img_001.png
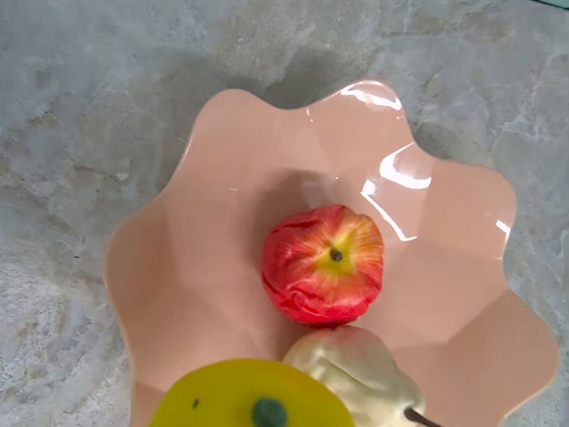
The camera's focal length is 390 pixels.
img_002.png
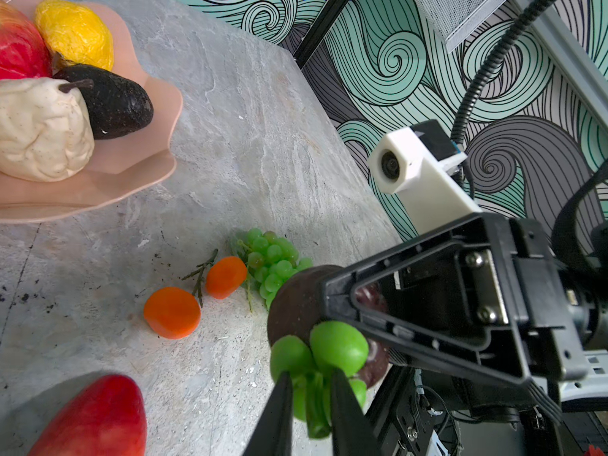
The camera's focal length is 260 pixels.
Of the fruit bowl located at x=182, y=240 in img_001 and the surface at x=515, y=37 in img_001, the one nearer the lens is the fruit bowl located at x=182, y=240 in img_001.
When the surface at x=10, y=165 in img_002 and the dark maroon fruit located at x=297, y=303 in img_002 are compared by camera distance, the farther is the surface at x=10, y=165 in img_002.
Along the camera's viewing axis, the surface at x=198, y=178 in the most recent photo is 328 millimeters out.
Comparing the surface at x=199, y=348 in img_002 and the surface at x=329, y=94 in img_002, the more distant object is the surface at x=329, y=94 in img_002.
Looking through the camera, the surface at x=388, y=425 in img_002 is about 331 millimeters away.
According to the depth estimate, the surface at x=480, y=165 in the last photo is 568 millimeters from the camera.
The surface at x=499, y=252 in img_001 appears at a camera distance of 259 millimeters.
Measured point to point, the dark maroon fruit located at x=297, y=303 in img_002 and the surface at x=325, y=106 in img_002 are 756 millimeters apart.
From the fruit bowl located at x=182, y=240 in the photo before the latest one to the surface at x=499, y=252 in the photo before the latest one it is 195 millimeters.
